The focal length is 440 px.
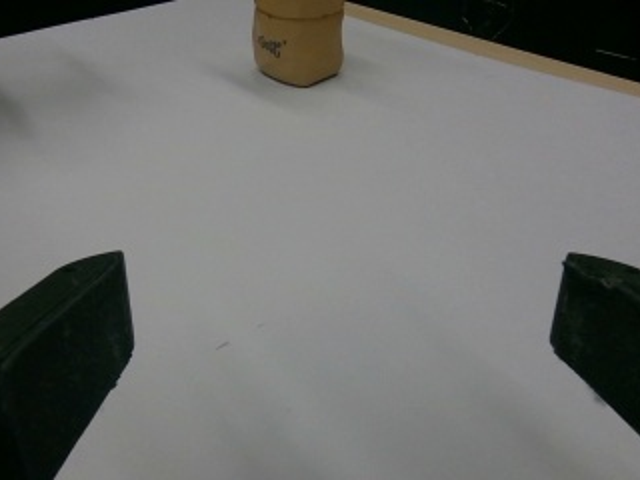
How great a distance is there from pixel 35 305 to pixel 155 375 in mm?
126

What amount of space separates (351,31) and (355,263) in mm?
369

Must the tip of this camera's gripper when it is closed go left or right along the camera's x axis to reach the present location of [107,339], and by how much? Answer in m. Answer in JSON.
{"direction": "left", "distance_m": 0.042}

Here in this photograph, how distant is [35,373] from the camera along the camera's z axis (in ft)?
0.188

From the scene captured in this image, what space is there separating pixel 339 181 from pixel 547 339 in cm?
14.8

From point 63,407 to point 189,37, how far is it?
0.508 m

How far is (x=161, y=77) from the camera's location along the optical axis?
0.404 metres

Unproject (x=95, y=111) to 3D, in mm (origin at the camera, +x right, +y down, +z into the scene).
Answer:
(-189, -108, 355)

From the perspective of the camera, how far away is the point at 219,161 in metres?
0.298

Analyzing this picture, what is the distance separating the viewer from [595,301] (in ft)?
0.279

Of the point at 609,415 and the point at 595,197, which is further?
the point at 595,197

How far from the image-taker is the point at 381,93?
37.5 cm

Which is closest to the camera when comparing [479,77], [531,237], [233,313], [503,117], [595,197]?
[233,313]

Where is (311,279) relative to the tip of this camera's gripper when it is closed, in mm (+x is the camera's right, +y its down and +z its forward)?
(-9, 13, 105)

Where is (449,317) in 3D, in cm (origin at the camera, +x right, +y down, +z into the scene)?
(5.9, 3.5, 20.1)

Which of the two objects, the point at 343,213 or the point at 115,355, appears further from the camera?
the point at 343,213

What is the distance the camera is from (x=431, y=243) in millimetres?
237

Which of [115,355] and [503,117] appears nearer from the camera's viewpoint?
[115,355]

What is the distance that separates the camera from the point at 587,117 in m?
0.337

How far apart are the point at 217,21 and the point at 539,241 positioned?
0.469 m

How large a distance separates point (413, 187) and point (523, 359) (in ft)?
0.411

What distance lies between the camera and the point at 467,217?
252 millimetres

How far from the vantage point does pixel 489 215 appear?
0.831ft

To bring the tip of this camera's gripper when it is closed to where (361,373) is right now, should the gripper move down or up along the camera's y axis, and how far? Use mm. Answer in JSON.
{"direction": "down", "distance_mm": 48}

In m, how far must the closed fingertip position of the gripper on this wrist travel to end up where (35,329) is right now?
0.070

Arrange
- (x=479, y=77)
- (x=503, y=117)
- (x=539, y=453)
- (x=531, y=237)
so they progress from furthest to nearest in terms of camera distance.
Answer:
(x=479, y=77) > (x=503, y=117) > (x=531, y=237) > (x=539, y=453)

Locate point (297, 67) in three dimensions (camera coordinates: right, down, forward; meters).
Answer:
(-0.020, -0.148, 0.370)
